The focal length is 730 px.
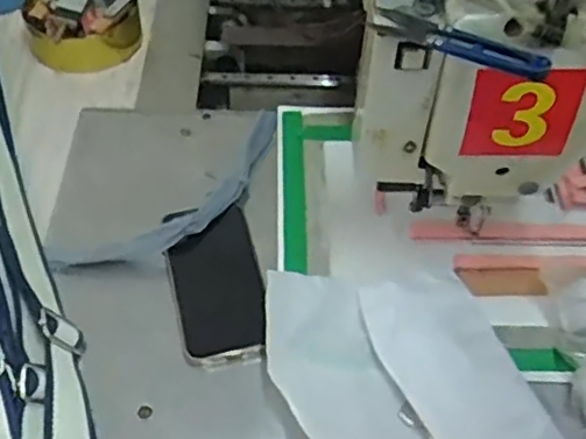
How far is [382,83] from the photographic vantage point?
0.47 meters

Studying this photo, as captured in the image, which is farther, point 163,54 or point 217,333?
point 163,54

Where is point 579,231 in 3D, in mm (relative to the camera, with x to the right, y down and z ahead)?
(251, 10, 644)

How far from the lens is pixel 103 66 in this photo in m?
0.79

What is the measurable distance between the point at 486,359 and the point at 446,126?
179mm

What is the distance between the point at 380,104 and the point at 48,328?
0.930 feet

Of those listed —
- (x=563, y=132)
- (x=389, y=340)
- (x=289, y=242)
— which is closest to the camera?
(x=563, y=132)

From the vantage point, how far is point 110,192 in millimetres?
665

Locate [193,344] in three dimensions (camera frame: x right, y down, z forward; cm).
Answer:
(-7.5, 9.5, 55.5)

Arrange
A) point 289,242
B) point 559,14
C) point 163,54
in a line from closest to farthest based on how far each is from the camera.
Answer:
point 559,14, point 289,242, point 163,54

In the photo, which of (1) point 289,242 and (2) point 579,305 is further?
(1) point 289,242

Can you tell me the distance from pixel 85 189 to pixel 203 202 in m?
0.11

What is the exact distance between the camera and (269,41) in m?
0.83

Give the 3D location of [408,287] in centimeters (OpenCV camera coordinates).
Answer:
(9.0, 5.3, 57.1)

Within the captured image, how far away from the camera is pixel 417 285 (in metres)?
0.57

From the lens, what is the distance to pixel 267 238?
2.067ft

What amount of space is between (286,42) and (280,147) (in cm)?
18.7

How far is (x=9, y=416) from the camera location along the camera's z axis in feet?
1.60

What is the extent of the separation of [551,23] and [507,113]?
63 mm

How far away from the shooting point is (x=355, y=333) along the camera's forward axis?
22.09 inches

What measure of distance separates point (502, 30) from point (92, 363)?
1.211ft

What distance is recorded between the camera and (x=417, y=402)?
52.7cm

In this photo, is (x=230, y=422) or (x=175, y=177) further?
(x=175, y=177)
